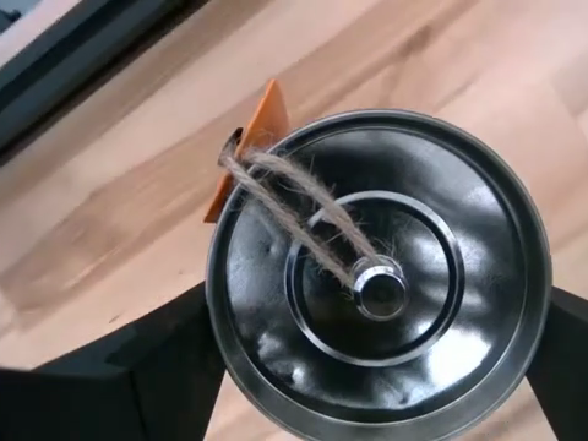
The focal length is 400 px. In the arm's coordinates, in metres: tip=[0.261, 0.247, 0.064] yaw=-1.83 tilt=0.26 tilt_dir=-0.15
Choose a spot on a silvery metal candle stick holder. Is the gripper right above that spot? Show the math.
Silvery metal candle stick holder: at (377, 262)
Where the gripper would land: (374, 294)
Offset right in the picture ≈ -0.001 m
Offset up in the picture ≈ 0.014 m
Picture right, in the arm's axes = (cos(yaw), sin(yaw)) = (cos(-1.83), sin(-1.83)) = (-0.256, -0.967)
Picture up, in the arm's axes = (-sin(yaw), cos(yaw)) = (0.967, -0.256)
Move = offset right × picture right + offset up × picture up = -0.001 × (-0.256, -0.967) + 0.014 × (0.967, -0.256) = (0.014, -0.003) m
Goal = tip + move = (0.261, 0.247) + (0.014, -0.003) = (0.275, 0.244) m
Length of the move = √(0.014² + (-0.003)²) = 0.014 m
Lined up (within 0.02 m)? 0.014 < 0.02, so yes
